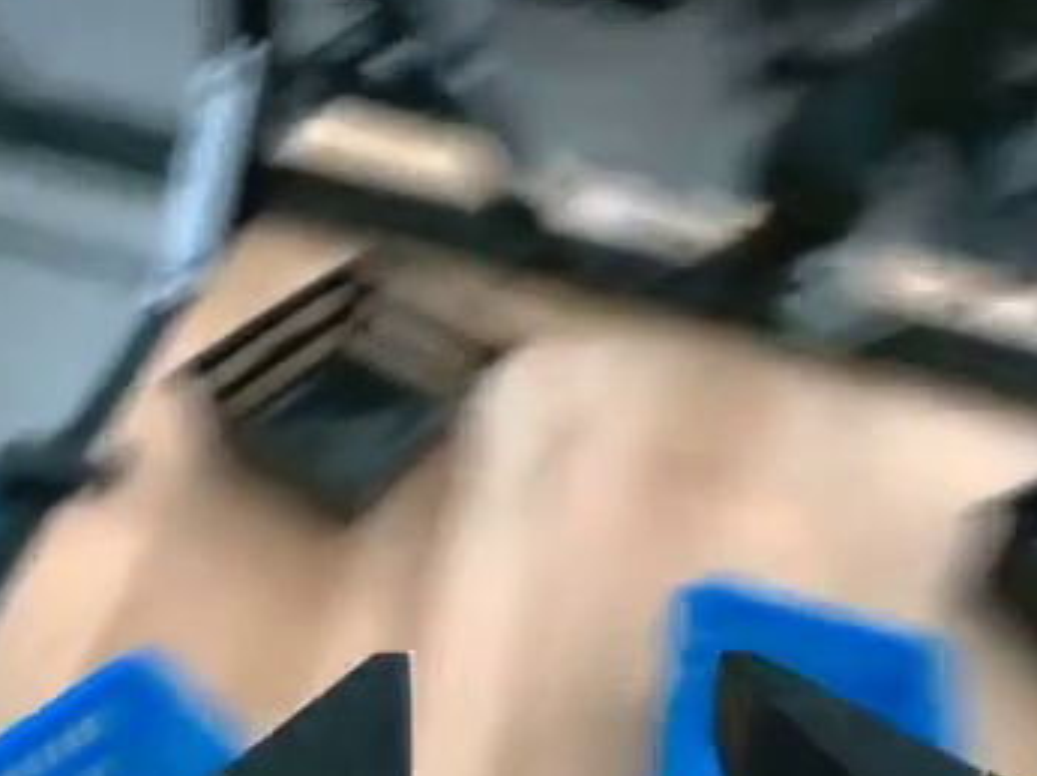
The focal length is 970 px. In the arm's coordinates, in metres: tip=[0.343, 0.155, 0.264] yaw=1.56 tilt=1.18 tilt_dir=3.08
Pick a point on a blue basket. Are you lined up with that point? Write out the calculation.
Blue basket: pixel (100, 759)
Spot straight below the gripper: below the picture
Offset right in the picture ≈ -0.114 m
Offset up in the picture ≈ 0.129 m
Picture right, in the arm's axes = (cos(yaw), sin(yaw)) = (cos(1.56), sin(1.56)) = (0.011, 1.000)
Picture up, in the arm's axes = (-sin(yaw), cos(yaw)) = (-1.000, 0.011)
Move = offset right × picture right + offset up × picture up = -0.114 × (0.011, 1.000) + 0.129 × (-1.000, 0.011) = (-0.130, -0.113) m
Goal = tip + move = (0.343, 0.155) + (-0.130, -0.113) = (0.213, 0.042) m
Length of the move = √((-0.130)² + (-0.113)²) = 0.172 m
Lined up (within 0.02 m)? 0.172 ≥ 0.02, so no
